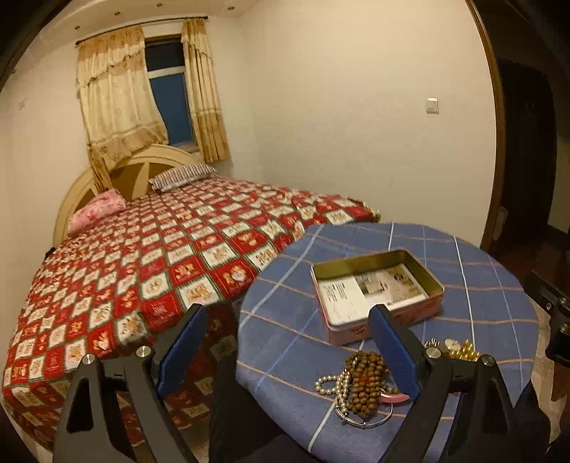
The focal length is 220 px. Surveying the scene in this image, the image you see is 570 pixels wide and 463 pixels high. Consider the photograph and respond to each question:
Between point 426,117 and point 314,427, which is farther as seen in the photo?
point 426,117

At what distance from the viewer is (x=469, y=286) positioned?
32.1cm

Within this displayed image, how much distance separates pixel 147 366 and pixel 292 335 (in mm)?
270

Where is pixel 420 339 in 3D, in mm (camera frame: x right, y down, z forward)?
(200, 141, 262)

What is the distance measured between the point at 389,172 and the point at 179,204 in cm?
144.6

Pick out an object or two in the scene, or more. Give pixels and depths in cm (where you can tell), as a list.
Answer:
- wooden beads (364,383): 20.5 cm
- bed (142,267): 55.0 cm
- white pearl strand (332,385)

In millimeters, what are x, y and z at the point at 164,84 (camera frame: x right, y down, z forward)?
(-1320, -1724, 1590)

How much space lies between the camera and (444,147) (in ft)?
3.334

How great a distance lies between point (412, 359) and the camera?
66 mm

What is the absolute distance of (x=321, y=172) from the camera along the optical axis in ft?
6.391

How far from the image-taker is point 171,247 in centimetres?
63.8

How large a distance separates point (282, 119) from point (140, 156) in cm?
149.9

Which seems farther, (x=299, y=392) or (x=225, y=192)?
(x=225, y=192)

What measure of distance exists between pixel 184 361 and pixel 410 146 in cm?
160.2

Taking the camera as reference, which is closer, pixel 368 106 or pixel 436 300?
pixel 436 300

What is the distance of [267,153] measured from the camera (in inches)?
96.16

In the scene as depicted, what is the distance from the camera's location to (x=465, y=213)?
107.8 cm

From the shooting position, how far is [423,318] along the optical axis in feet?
0.952
